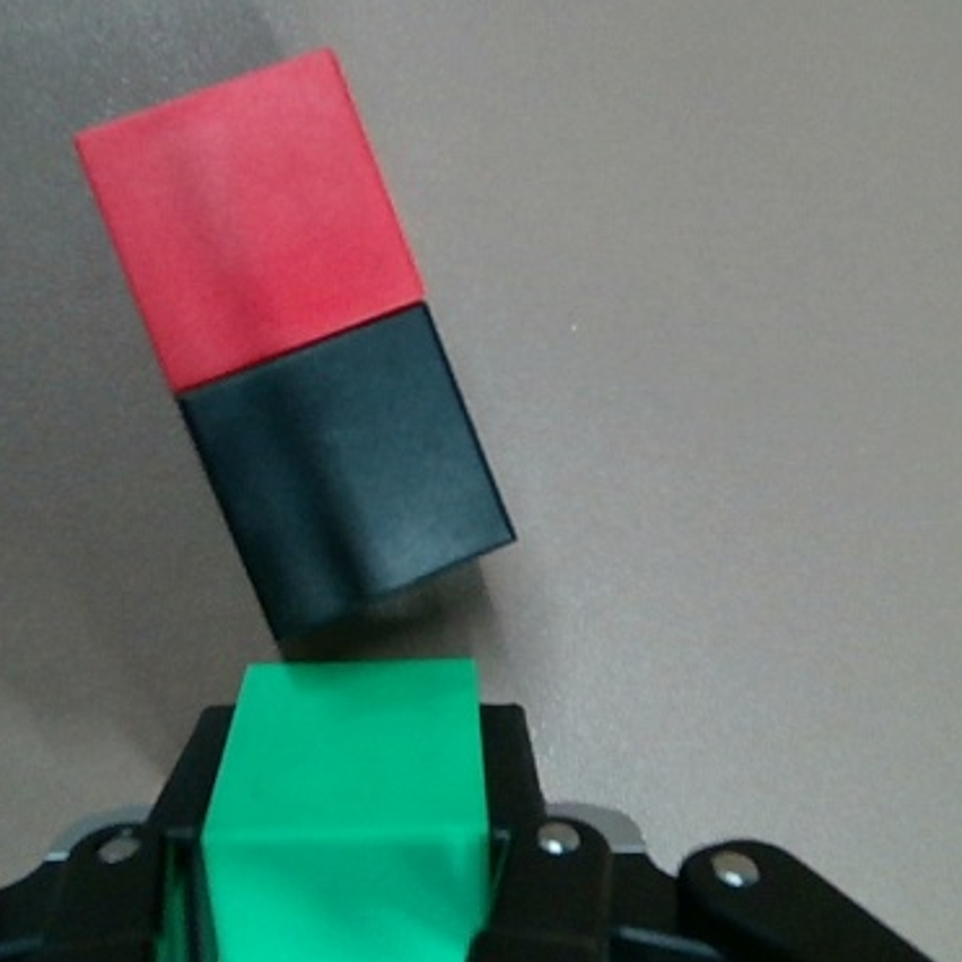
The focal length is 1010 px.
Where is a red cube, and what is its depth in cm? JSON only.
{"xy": [255, 234], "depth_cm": 12.3}
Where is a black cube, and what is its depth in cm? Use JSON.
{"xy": [346, 481], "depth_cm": 12.5}
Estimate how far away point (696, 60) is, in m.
0.17
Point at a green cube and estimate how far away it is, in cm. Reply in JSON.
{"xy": [351, 856], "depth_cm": 11.5}
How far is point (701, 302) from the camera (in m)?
0.17
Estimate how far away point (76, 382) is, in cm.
15.6
